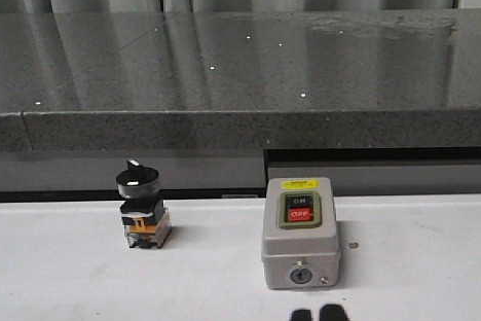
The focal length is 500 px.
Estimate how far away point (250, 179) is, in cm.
52.7
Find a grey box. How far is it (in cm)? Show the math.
Location: (300, 236)
Edges: (262, 234), (338, 231)
Size in pixels = sqrt((338 - 262)^2 + (234 - 231)^2) = 76 px
True size: about 5.6 cm
Depth = focal length * true size / size in pixels = 500 * 5.6 / 76 = 36.8 cm
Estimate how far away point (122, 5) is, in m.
1.005
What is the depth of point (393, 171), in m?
0.520
